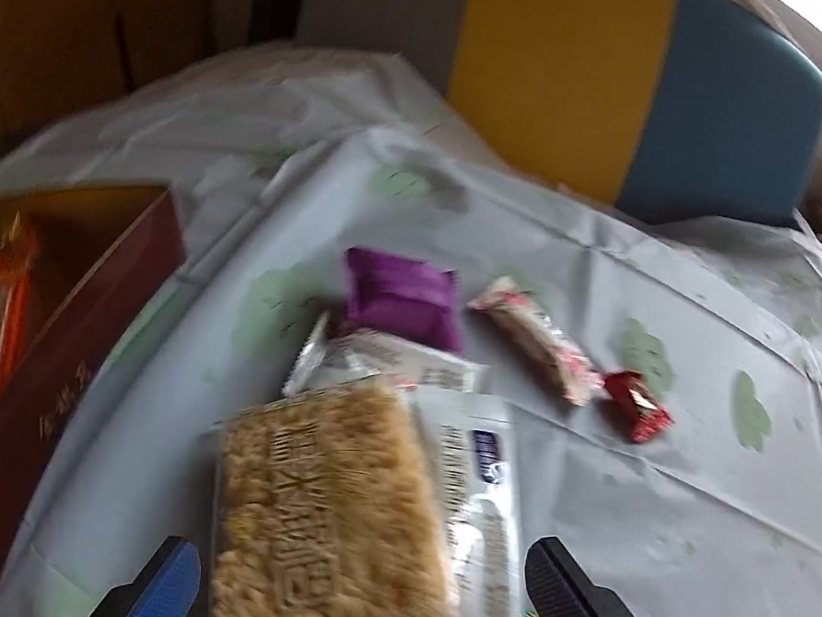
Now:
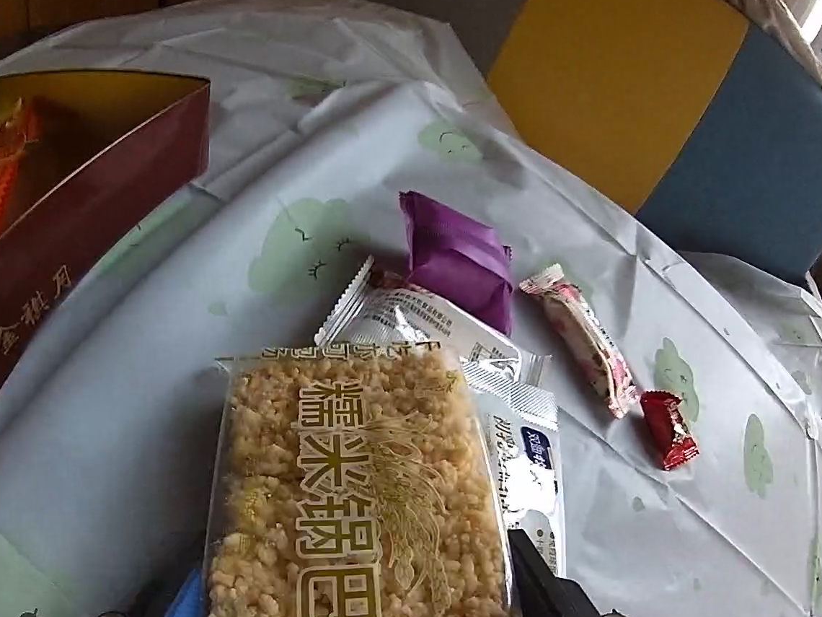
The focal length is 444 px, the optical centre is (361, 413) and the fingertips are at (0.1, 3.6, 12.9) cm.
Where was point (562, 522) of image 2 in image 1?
[517, 508]
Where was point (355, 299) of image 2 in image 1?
[315, 351]
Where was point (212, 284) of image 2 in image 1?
[202, 358]
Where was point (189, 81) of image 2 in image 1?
[151, 190]
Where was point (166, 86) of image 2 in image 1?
[133, 197]
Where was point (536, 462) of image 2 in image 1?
[487, 458]
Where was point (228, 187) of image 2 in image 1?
[207, 269]
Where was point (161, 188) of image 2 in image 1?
[149, 285]
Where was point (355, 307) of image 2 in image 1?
[315, 358]
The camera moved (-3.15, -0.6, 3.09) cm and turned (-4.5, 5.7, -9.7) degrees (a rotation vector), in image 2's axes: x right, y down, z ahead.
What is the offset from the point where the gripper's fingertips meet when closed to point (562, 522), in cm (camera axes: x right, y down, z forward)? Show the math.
In image 1: (517, 508)
Lens distortion: too large to triangulate
Estimated depth ≈ 13.5 cm
Right of the camera ≈ 6.8 cm
Down from the camera ≈ 3.7 cm
From the fingertips = (right, down, depth) - fingertips = (6.8, 3.7, 13.5) - (0.1, 3.6, 12.9) = (6.7, 0.1, 0.6) cm
If I closed now, would that point be between the fingertips? no
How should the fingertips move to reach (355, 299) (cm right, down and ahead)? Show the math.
In image 1: (315, 351)
Lens distortion: small
Corrected for the turn = (315, 351) rotated by (4.5, -5.7, 9.7) degrees = (283, 303)
Shift in x = 283 - 355 = -72 px
Pixels from centre = 283 - 361 = -78 px
Depth = (focal length × move right - pixels from centre × move ahead) / shift = (444 × (-3.15) - (-78) × 3.09) / (-72) = (-1398.6 - (-241.02)) / (-72) = -1157.58 / (-72) = 16.1 cm
Right of the camera = (x - centre x) × depth / focal length = (355 - 361) × 16.1 / 444 = -0.2 cm
Down from the camera = (y - centre y) × depth / focal length = (299 - 413) × 16.1 / 444 = -4.1 cm
From the fingertips = (right, down, depth) - fingertips = (-0.2, -4.1, 16.1) - (0.1, 3.6, 12.9) = (-0.3, -7.7, 3.2) cm
If I closed now, would that point be between the fingertips? no
